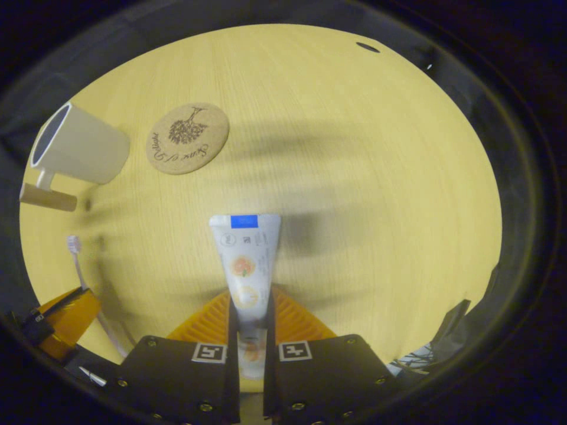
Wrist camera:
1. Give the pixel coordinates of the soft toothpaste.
245,260
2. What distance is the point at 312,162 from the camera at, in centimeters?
Approximately 15.4 cm
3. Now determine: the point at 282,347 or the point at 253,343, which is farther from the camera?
The point at 253,343
